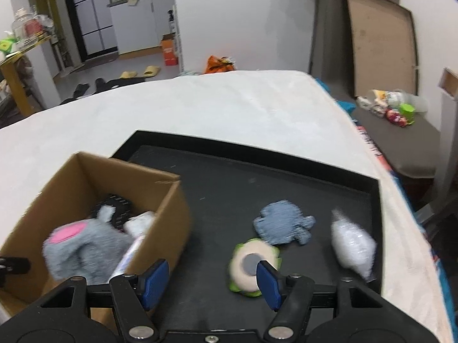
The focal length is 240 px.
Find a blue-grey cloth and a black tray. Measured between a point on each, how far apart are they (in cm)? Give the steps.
Blue-grey cloth: pixel (282, 223), depth ≈ 27.3 cm
Black tray: pixel (229, 181), depth ≈ 34.0 cm
Difference across the image ≈ 8.0 cm
Depth difference = 34.0 − 27.3 = 6.7 cm
Distance = √(difference across the image² + depth difference²) = √(8.0² + 6.7²) = 10.4 cm
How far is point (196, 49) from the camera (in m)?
1.29
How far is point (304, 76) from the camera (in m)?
0.57
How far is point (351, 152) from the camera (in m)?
0.37
